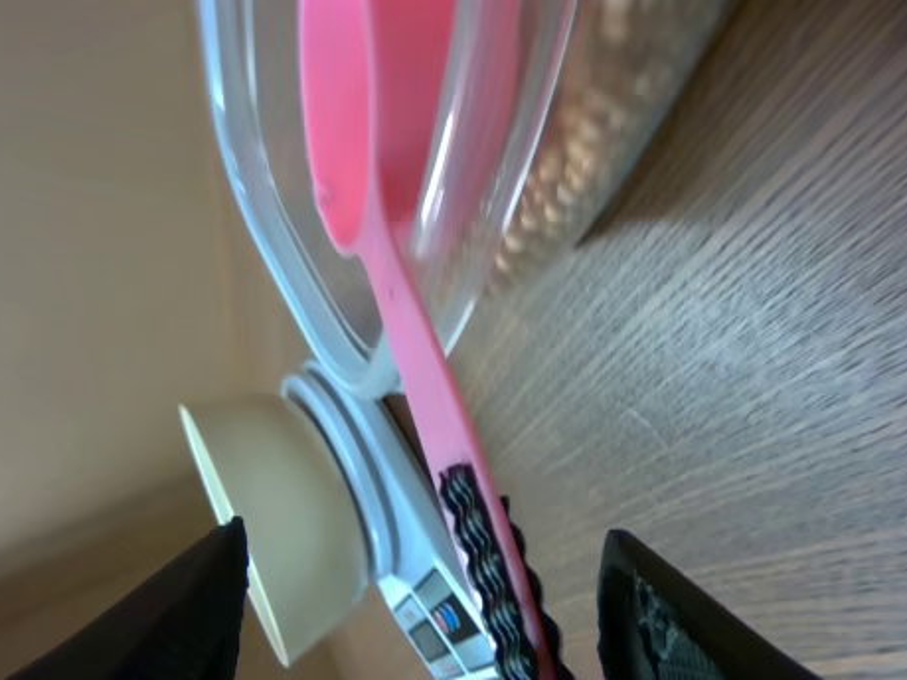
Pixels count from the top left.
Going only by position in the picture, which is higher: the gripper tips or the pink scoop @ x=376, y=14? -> the pink scoop @ x=376, y=14
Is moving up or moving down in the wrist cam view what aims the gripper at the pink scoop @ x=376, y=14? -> up
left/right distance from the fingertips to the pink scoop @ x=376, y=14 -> left 8 millimetres
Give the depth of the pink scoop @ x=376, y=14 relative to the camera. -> around 104 millimetres
